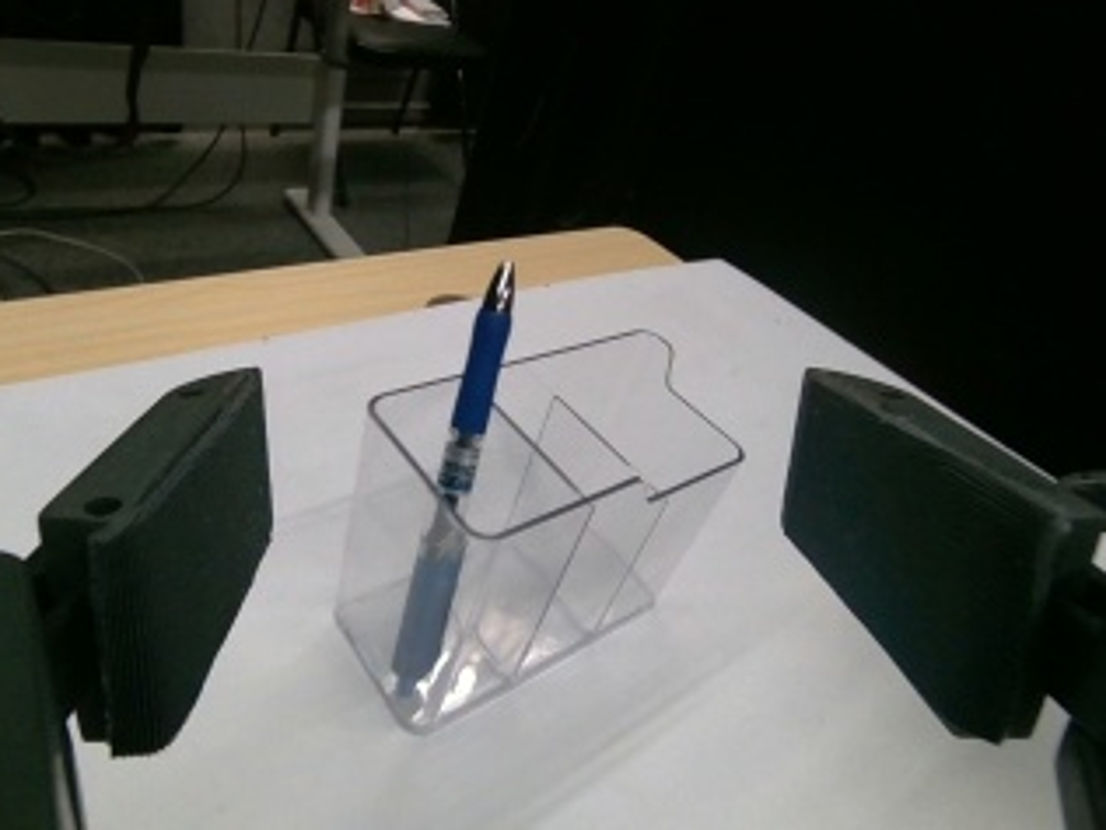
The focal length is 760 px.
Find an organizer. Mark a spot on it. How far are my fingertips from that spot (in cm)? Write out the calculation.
Where the fingertips would meet: pixel (548, 423), depth ≈ 11.2 cm
Organizer: pixel (537, 597), depth ≈ 23.6 cm
Ahead = object depth - fingertip depth = 23.6 - 11.2 = 12.4 cm
Right of the fingertips ≈ 0.8 cm
Down from the fingertips ≈ 5.6 cm
Total distance = √(ahead² + right² + down²) = √(12.4² + 0.8² + 5.6²) = 13.6 cm
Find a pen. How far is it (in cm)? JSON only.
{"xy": [439, 555], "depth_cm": 20.7}
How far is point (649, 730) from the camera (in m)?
0.277
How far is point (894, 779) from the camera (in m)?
0.284
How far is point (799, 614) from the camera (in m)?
0.338
